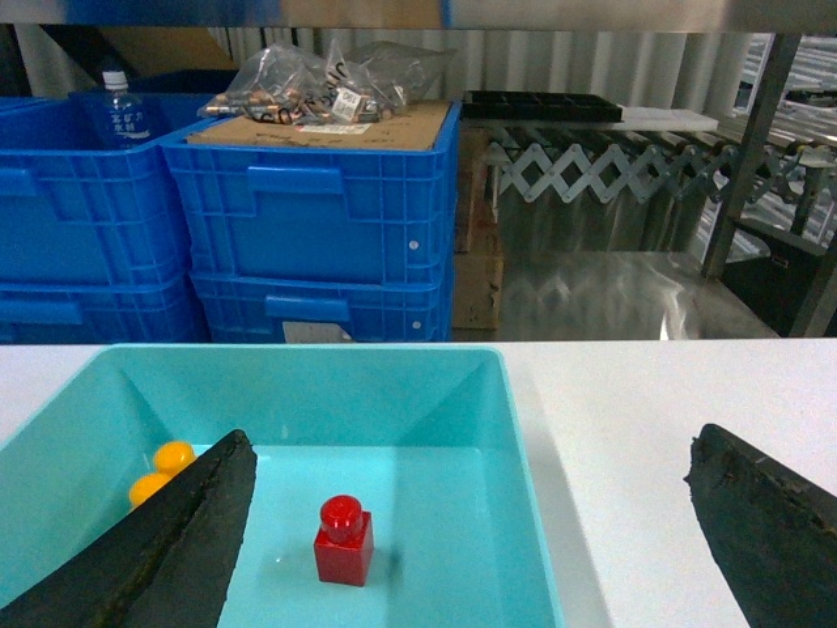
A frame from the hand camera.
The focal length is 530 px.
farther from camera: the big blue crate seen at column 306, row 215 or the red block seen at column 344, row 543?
big blue crate
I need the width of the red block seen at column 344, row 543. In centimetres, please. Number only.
3.8
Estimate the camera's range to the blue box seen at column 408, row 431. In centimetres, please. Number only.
44.5
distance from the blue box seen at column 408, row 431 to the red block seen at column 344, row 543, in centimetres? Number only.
13.2
